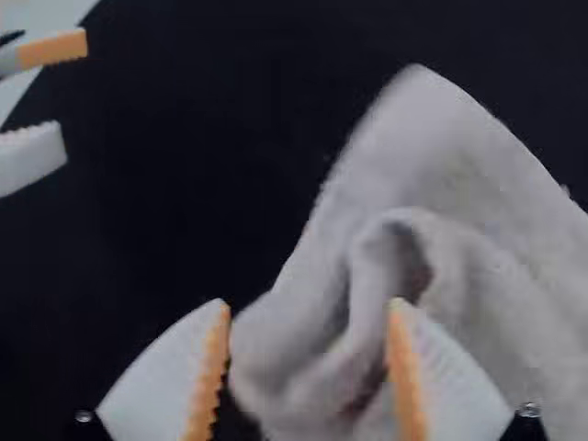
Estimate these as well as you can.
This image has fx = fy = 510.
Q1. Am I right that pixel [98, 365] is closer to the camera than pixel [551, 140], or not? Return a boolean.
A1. False

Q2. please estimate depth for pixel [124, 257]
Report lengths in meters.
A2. 0.245 m.

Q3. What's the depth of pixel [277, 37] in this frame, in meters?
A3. 0.257 m.

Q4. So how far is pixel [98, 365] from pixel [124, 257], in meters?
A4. 0.058 m.

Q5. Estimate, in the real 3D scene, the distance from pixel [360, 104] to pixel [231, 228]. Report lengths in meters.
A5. 0.080 m.

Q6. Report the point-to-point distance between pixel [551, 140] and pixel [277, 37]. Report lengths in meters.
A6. 0.155 m.

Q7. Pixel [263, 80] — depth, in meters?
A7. 0.249 m.

